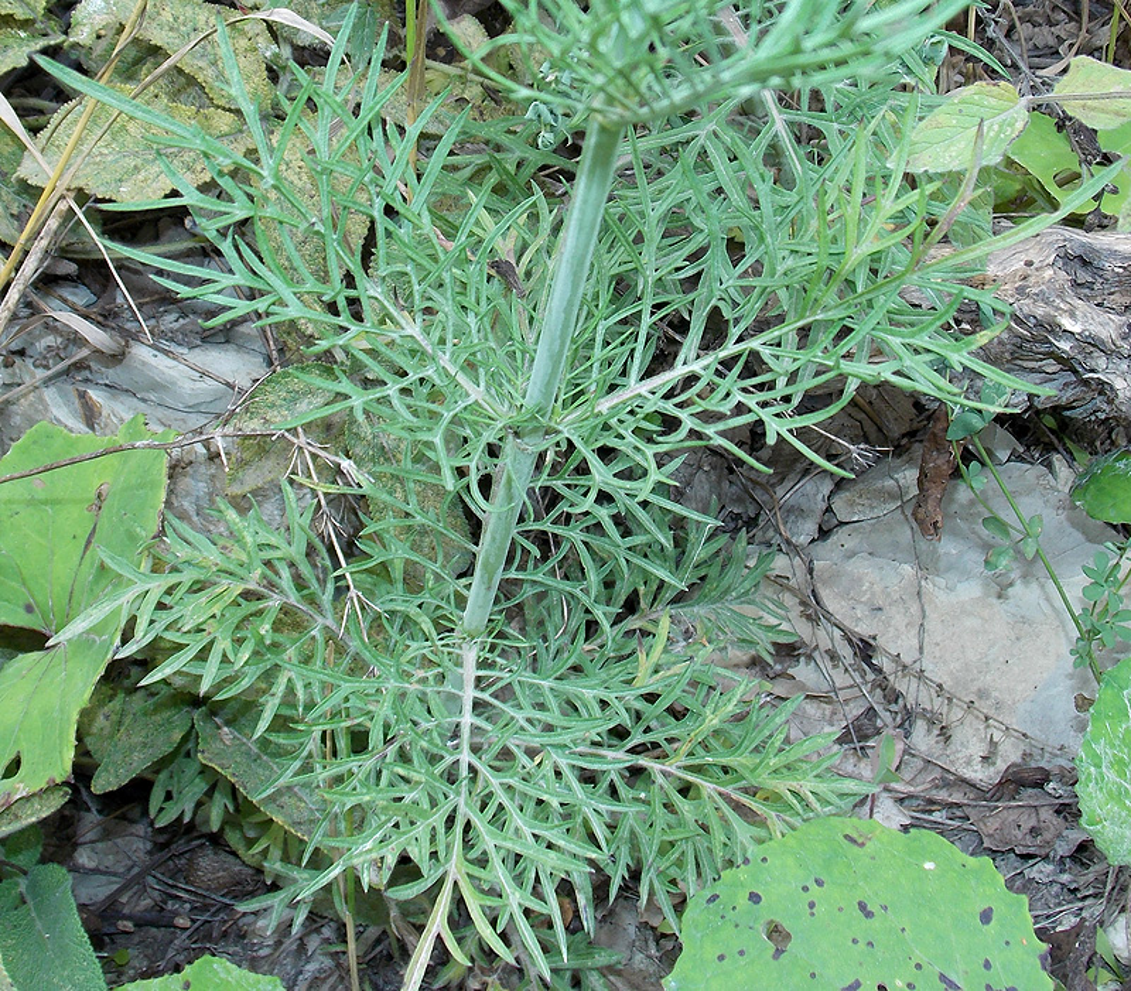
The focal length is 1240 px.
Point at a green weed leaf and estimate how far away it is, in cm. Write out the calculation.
Location: (857, 918)
Edge pixels: (684, 918), (1029, 918)
Size in the image = 1029 − 684 = 345 px
Actual size ≈ 10.8 cm
Depth = focal length × actual size ÷ size in the image = 1240 × 10.8 ÷ 345 = 38.8 cm
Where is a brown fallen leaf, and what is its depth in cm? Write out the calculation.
Location: (933, 477)
Edge pixels: (928, 539), (942, 403)
Size in the image = √((942 − 928)² + (539 − 403)²) = 137 px
Actual size ≈ 5.6 cm
Depth = focal length × actual size ÷ size in the image = 1240 × 5.6 ÷ 137 = 50.7 cm
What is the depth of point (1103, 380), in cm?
43.4
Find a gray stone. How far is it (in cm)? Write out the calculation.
Location: (964, 614)
Edge pixels: (880, 464), (1063, 758)
Size in the image = √((1063 − 880)² + (758 − 464)²) = 346 px
Actual size ≈ 14.3 cm
Depth = focal length × actual size ÷ size in the image = 1240 × 14.3 ÷ 346 = 51.2 cm
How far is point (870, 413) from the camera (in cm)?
51.0
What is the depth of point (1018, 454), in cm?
51.9
